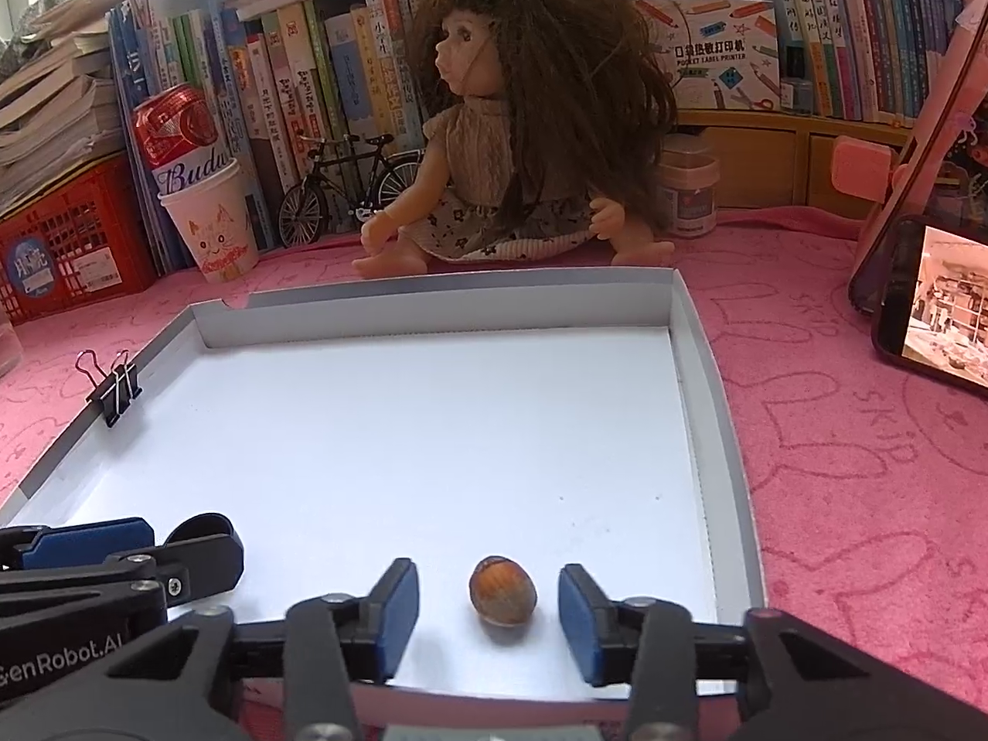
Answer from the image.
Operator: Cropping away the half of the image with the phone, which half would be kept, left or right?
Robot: Left
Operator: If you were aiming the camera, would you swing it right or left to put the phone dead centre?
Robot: Right
